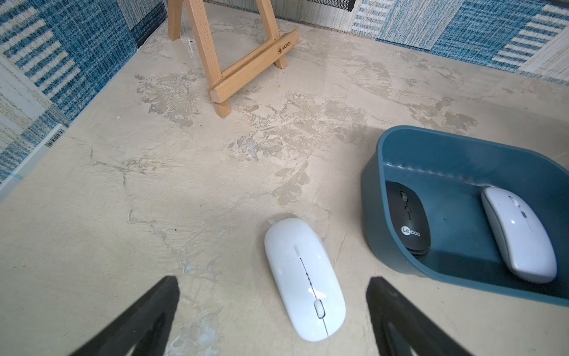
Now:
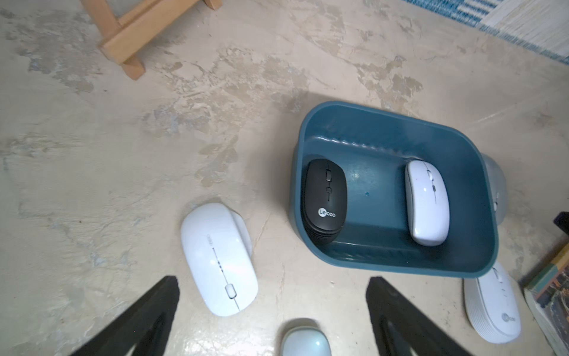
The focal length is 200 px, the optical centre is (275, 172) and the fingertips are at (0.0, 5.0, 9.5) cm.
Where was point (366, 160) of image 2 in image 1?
[436, 186]
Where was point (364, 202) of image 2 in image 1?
[443, 228]
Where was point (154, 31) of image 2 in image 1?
[247, 80]
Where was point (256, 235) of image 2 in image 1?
[334, 255]
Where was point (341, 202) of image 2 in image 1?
[422, 222]
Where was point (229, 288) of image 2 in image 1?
[318, 304]
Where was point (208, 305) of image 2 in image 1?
[295, 325]
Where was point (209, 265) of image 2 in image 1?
[297, 276]
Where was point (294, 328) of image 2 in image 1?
out of view
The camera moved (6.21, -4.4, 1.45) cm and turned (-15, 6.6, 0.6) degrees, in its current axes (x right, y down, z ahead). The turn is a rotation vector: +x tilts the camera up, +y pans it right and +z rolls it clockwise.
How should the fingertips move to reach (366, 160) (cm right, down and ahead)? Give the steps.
Same point in image 1: (436, 186)
Lens distortion: small
With the camera's turn undone = (436, 186) rotated by (15, -6.6, -0.6) degrees = (403, 133)
Parallax in x = 403 − 366 = 37 px
Pixels from centre = 403 − 275 = 128 px
Depth = (focal length × move right − pixels from centre × move ahead) ÷ parallax = (200 × 6.21 − 128 × 1.45) ÷ 37 = (1242 − 185.6) ÷ 37 = 1056.4 ÷ 37 = 28.6 cm
Right of the camera ≈ 13.2 cm
Down from the camera ≈ -1.7 cm
From the fingertips = (right, down, depth) − fingertips = (13.2, -1.7, 28.6) − (0.0, 5.0, 9.5) = (13.2, -6.7, 19.1) cm
Between the fingers? no
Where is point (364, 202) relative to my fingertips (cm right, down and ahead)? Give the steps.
Same point in image 1: (443, 228)
Lens distortion: small
With the camera's turn undone = (443, 228) rotated by (15, -6.6, -0.6) degrees = (403, 171)
Parallax in x = 403 − 364 = 39 px
Pixels from centre = 403 − 275 = 128 px
Depth = (focal length × move right − pixels from centre × move ahead) ÷ parallax = (200 × 6.21 − 128 × 1.45) ÷ 39 = (1242 − 185.6) ÷ 39 = 1056.4 ÷ 39 = 27.1 cm
Right of the camera ≈ 12.2 cm
Down from the camera ≈ 3.8 cm
From the fingertips = (right, down, depth) − fingertips = (12.2, 3.8, 27.1) − (0.0, 5.0, 9.5) = (12.2, -1.2, 17.6) cm
Between the fingers? no
